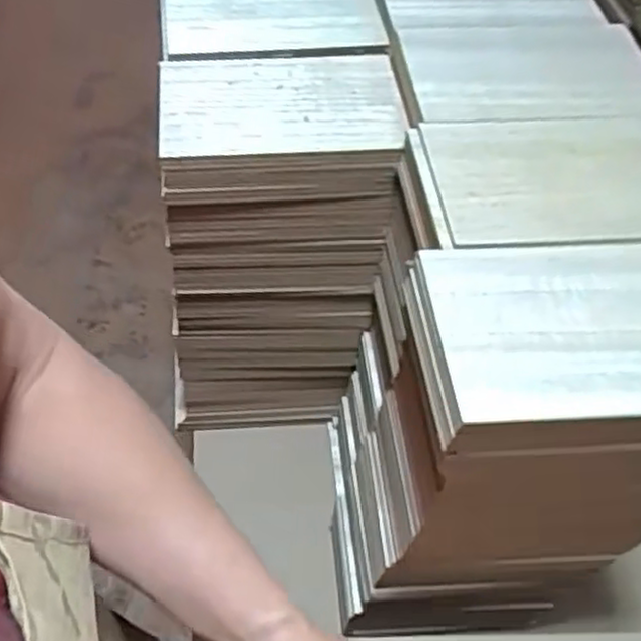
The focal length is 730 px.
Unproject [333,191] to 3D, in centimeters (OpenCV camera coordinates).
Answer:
(0.8, -8.5, 48.1)

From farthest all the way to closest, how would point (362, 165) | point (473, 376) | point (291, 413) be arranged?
point (291, 413), point (362, 165), point (473, 376)

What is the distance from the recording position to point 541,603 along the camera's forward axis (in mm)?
598

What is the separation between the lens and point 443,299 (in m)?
0.367

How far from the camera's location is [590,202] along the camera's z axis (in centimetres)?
41.0

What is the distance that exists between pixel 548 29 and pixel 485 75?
93 mm

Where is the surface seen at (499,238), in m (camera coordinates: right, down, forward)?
(0.093, -0.043, 0.392)

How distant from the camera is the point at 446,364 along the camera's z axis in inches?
13.56

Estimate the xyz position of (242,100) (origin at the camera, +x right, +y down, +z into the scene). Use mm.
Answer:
(-52, -145, 475)

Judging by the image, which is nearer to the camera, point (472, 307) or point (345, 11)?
point (472, 307)

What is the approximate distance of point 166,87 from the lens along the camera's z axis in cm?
47.6

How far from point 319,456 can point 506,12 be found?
1.497 feet

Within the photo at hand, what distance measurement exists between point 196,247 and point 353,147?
0.135 meters

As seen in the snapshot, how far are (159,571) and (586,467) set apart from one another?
0.241 m

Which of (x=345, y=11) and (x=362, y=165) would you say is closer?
(x=362, y=165)

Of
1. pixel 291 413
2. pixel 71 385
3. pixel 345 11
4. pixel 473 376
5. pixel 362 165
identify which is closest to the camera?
pixel 473 376

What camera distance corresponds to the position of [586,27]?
52.8cm

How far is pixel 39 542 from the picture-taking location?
0.307 m

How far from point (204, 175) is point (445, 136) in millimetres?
148

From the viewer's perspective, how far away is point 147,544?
0.420m

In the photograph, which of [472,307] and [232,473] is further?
[232,473]

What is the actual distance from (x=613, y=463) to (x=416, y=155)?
0.658 feet

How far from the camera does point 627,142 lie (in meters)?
0.453
